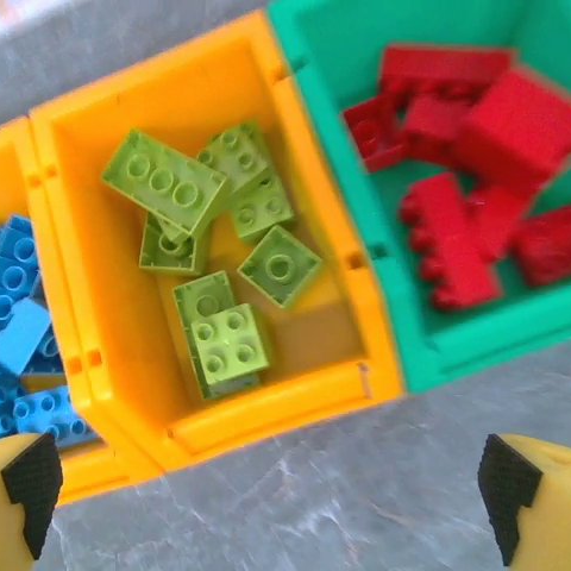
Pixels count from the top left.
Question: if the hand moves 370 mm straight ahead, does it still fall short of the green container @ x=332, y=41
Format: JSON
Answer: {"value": false}

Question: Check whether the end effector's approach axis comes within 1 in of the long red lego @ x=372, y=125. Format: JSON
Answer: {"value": false}

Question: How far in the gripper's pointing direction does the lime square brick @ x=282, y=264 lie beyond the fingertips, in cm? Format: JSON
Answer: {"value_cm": 15.3}

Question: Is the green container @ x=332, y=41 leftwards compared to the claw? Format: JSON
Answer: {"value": false}

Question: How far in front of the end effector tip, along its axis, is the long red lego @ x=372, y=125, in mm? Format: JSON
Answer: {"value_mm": 185}

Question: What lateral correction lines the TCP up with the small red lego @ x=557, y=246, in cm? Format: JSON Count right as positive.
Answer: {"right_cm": 13.6}

